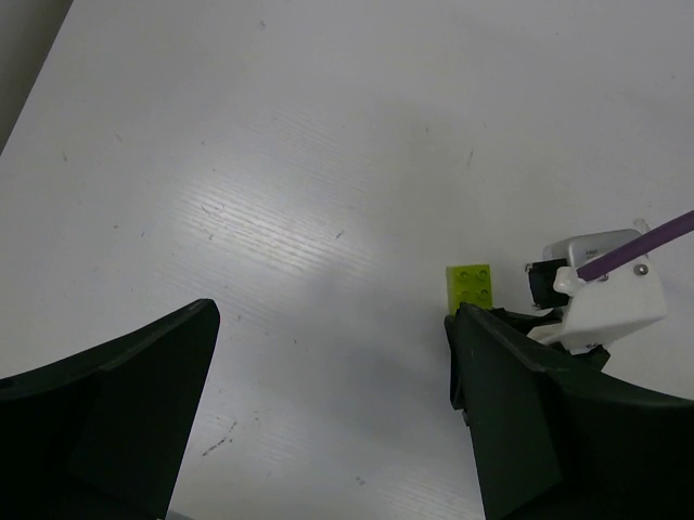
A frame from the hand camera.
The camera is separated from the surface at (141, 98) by 14.3 in.
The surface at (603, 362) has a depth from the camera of 9.6 in.
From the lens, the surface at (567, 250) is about 7.8 in away.
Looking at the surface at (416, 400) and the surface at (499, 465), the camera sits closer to the surface at (499, 465).
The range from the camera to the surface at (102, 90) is 14.2 in.
